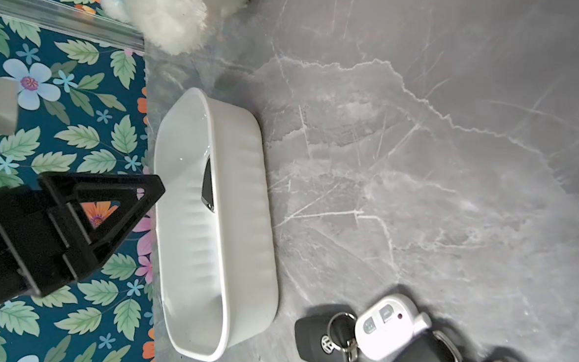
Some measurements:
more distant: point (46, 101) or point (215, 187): Point (46, 101)
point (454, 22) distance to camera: 19.6 cm
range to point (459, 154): 19.0 cm
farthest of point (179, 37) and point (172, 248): Point (172, 248)
